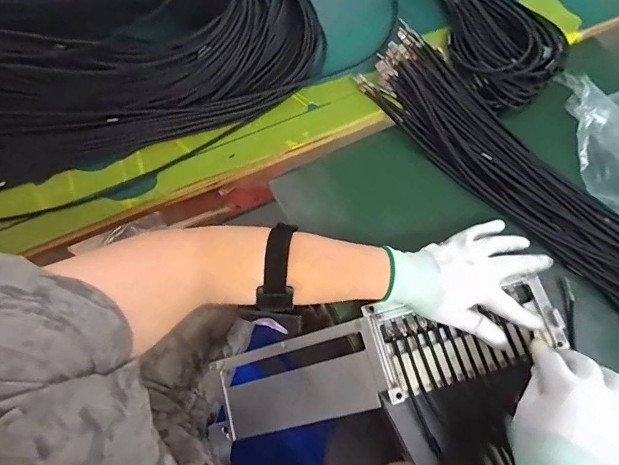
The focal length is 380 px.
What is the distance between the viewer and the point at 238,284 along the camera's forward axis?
0.373 metres

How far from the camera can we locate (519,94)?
0.482m

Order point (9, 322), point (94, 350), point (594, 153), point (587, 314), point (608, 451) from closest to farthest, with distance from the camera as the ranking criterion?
point (9, 322), point (94, 350), point (608, 451), point (587, 314), point (594, 153)

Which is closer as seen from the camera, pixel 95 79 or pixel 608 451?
pixel 608 451

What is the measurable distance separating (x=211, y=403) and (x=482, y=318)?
379 millimetres

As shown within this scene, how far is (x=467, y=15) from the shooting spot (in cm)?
49.8

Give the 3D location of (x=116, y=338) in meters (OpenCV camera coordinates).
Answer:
(-0.125, 0.069, 0.248)

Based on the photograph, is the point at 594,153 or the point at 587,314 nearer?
the point at 587,314

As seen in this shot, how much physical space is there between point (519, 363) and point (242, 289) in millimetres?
292

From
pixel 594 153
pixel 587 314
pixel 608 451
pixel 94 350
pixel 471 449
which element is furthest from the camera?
pixel 594 153

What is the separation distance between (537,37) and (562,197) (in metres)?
0.202

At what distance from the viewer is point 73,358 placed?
0.711ft

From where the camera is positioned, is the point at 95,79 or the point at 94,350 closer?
the point at 94,350

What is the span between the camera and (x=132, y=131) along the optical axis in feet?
1.438

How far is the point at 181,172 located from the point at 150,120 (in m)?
0.069

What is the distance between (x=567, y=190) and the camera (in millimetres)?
463

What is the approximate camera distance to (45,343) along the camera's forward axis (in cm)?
20.3

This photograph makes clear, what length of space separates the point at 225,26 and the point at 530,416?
486 millimetres

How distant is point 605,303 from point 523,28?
1.126ft

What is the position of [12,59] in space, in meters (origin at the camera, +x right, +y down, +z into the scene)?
(-0.338, -0.197, 0.434)

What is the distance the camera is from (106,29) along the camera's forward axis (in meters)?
0.449

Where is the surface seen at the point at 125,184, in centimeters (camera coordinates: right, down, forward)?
(-21.0, -5.5, 43.7)

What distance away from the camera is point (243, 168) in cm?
45.0
